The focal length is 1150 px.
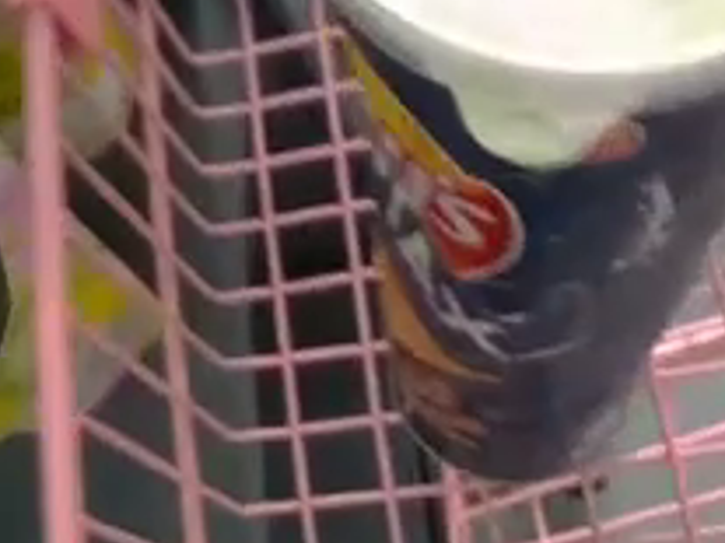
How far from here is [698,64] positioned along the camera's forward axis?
112 mm

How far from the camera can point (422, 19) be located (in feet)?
0.38

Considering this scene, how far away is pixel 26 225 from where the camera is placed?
0.35 meters

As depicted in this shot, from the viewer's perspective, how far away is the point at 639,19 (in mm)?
113

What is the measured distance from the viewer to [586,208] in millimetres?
139

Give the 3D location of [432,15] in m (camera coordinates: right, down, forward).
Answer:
(0.007, -0.025, 0.116)

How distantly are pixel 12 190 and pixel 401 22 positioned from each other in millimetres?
239

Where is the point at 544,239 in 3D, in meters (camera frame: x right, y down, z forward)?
(0.024, -0.004, 0.149)

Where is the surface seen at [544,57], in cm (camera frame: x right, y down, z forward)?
(1.8, -2.1, 11.3)

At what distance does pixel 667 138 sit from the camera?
0.411ft

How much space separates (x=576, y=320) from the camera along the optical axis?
0.585ft

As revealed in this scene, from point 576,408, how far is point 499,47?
129 millimetres

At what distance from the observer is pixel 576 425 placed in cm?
24.2

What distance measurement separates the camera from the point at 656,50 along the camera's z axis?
112 mm
